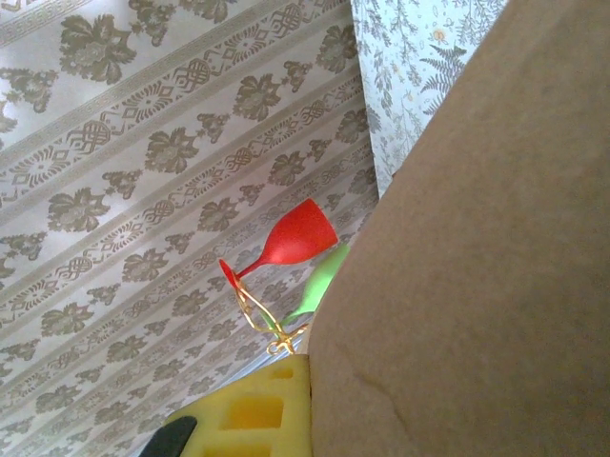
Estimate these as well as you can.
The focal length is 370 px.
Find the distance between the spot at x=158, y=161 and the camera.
around 0.478 m

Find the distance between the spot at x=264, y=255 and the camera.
around 0.563 m

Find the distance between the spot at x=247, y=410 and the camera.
around 0.072 m

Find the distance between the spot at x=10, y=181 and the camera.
around 0.395 m

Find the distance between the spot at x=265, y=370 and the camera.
around 0.079 m

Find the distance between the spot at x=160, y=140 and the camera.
around 0.461 m

